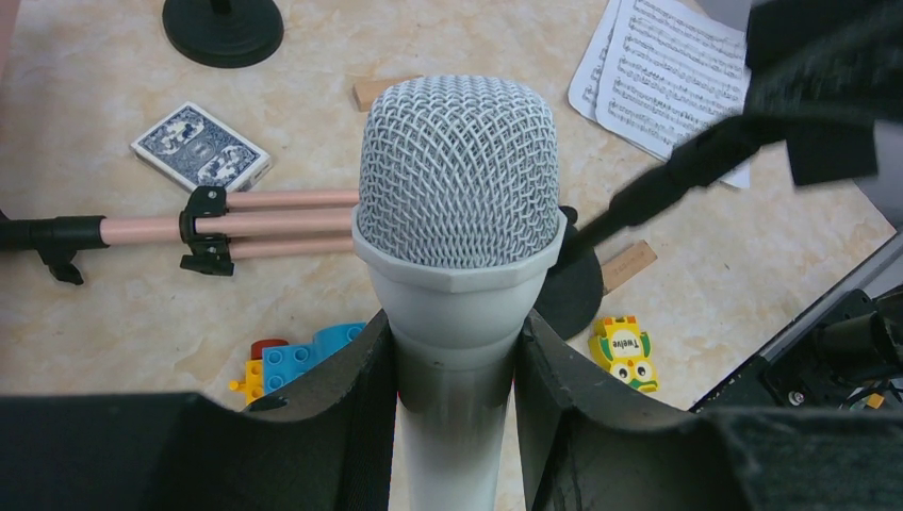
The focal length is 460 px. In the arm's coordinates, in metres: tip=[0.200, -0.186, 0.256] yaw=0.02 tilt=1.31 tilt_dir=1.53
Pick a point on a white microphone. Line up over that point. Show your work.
White microphone: pixel (459, 223)
Spot straight below the gripper: (459, 315)
Error right in the image ≈ -0.016 m
Error up in the image ≈ -0.003 m
Image right, in the arm's axes = (cos(yaw), sin(yaw)) = (cos(0.02), sin(0.02)) = (1.000, 0.020)
Image up, in the arm's axes = (-sin(yaw), cos(yaw)) = (-0.020, 1.000)
Move = error right * image right + error up * image up = -0.016 * (1.000, 0.020) + (-0.003) * (-0.020, 1.000) = (-0.016, -0.003) m
Goal = tip + move = (0.200, -0.186) + (-0.016, -0.003) = (0.184, -0.189) m
Distance to move = sqrt((-0.016)^2 + (-0.003)^2) = 0.016 m
Already lined up (within 0.02 m)? 0.016 < 0.02, so yes
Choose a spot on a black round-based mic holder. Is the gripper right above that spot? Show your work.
Black round-based mic holder: pixel (224, 32)
Spot straight below the gripper: (459, 315)
Error right in the image ≈ -0.185 m
Error up in the image ≈ 0.337 m
Image right, in the arm's axes = (cos(yaw), sin(yaw)) = (cos(0.02), sin(0.02)) = (1.000, 0.020)
Image up, in the arm's axes = (-sin(yaw), cos(yaw)) = (-0.020, 1.000)
Move = error right * image right + error up * image up = -0.185 * (1.000, 0.020) + 0.337 * (-0.020, 1.000) = (-0.192, 0.333) m
Goal = tip + move = (0.200, -0.186) + (-0.192, 0.333) = (0.008, 0.147) m
Distance to move = sqrt((-0.192)^2 + 0.333^2) = 0.384 m
Lined up (within 0.02 m)? 0.384 >= 0.02, so no
